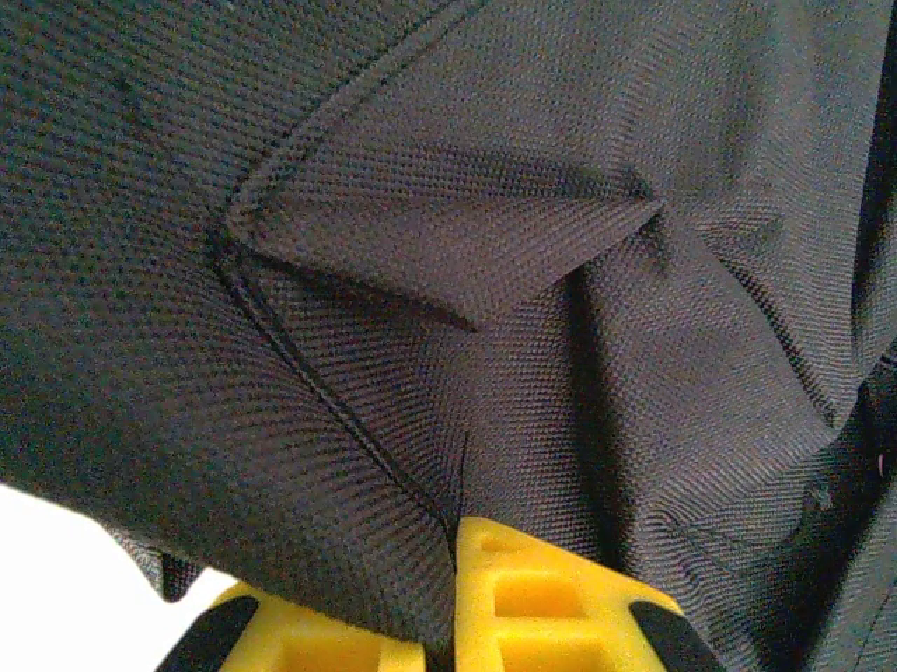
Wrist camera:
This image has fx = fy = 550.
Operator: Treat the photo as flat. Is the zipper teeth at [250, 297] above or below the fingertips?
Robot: above
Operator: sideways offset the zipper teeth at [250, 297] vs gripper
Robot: 2.4 cm left
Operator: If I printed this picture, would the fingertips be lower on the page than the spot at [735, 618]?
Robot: no
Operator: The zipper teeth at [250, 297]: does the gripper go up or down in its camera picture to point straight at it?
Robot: up
